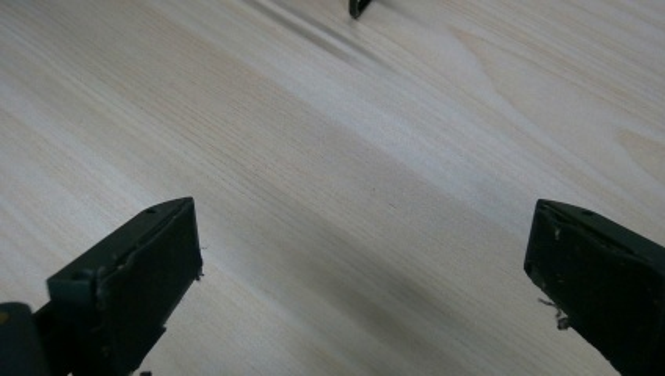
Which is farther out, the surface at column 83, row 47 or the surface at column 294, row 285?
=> the surface at column 83, row 47
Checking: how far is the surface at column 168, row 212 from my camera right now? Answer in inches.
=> 3.2 inches
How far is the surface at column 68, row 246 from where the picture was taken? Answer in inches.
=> 5.6 inches
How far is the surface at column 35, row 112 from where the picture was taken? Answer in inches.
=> 6.1 inches
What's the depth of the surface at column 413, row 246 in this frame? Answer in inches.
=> 5.5 inches
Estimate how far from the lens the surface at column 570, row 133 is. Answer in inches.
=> 5.9 inches
